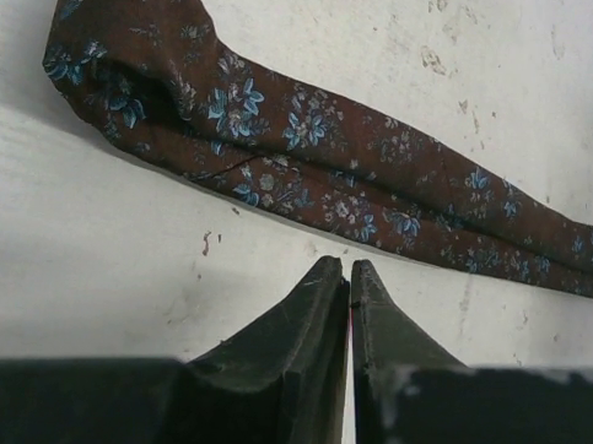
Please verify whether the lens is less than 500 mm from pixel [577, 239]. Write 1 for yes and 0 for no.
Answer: 1
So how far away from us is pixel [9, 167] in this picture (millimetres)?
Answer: It's roughly 154 mm from the lens.
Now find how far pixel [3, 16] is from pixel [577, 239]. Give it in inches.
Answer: Roughly 14.4 in in a straight line.
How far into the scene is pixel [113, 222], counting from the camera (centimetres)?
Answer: 17.3 cm, roughly.
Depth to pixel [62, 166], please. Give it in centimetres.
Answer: It's about 16.3 cm away.
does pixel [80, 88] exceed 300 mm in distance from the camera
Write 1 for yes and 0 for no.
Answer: 0
